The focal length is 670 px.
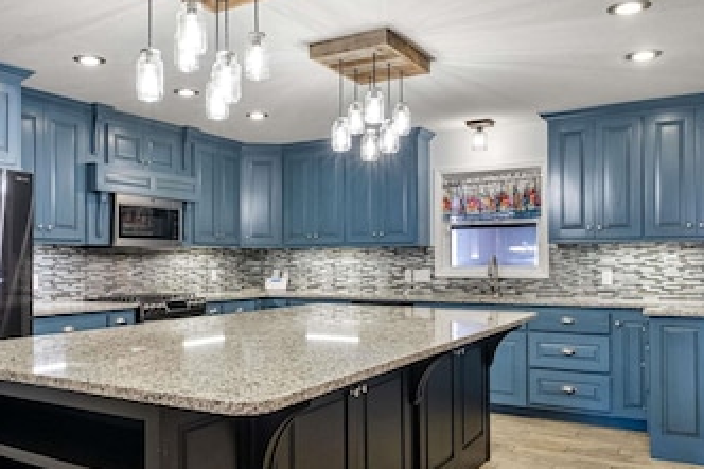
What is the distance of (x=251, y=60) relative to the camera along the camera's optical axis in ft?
8.14

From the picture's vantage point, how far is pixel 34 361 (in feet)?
6.29

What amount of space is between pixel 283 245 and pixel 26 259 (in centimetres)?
304

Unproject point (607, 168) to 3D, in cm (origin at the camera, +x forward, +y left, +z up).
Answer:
(521, -187, 48)

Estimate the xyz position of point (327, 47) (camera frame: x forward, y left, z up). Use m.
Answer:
(3.49, 0.14, 0.95)

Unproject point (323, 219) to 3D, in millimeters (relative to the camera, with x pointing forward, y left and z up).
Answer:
(6317, 285, 131)

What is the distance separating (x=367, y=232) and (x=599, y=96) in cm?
221

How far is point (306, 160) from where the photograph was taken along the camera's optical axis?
6426 mm

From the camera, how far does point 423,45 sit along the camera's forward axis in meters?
3.68

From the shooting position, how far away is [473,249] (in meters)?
6.10

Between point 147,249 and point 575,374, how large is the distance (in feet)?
11.5

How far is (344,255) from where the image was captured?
21.9 feet

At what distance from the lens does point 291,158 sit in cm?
649

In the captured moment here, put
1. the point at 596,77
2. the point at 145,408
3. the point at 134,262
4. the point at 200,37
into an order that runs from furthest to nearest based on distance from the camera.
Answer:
the point at 134,262 > the point at 596,77 > the point at 200,37 > the point at 145,408

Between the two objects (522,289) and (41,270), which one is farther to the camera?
(522,289)

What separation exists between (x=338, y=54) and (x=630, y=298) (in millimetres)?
3223

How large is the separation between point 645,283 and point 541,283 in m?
0.78

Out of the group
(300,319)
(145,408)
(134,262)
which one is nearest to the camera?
(145,408)

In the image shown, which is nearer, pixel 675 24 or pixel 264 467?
pixel 264 467

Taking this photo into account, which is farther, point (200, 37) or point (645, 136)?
point (645, 136)

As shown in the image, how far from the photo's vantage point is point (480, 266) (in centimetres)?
606

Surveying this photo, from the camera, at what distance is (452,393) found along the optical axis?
11.3ft

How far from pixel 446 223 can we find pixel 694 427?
269 cm
